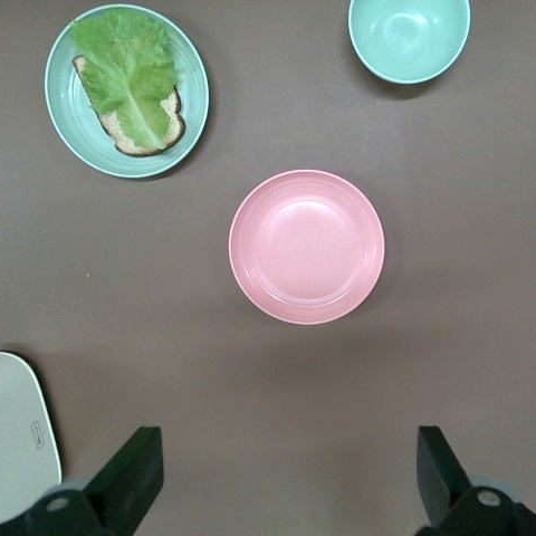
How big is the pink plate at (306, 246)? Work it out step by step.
Real size ≈ 19.6 cm
Opposite edges: (229, 246), (383, 246)
Size in the image = 383 − 229 = 154 px
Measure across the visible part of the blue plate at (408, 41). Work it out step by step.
Real size ≈ 12.7 cm
Opposite edges: (352, 41), (465, 41)
Size in the image = 465 − 352 = 113 px
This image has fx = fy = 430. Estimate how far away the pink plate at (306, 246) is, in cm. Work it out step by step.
Distance from the camera = focal length × real size / size in the image = 430 × 19.6 / 154 = 54.7 cm
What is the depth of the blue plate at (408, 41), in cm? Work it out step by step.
Distance from the camera = focal length × real size / size in the image = 430 × 12.7 / 113 = 48.3 cm
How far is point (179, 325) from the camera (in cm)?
59.5
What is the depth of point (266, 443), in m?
0.621
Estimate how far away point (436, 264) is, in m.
0.573
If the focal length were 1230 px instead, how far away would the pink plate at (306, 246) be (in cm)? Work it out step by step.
Distance from the camera = focal length × real size / size in the image = 1230 × 19.6 / 154 = 156.5 cm
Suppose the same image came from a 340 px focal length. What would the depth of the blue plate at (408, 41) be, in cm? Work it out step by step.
Distance from the camera = focal length × real size / size in the image = 340 × 12.7 / 113 = 38.2 cm
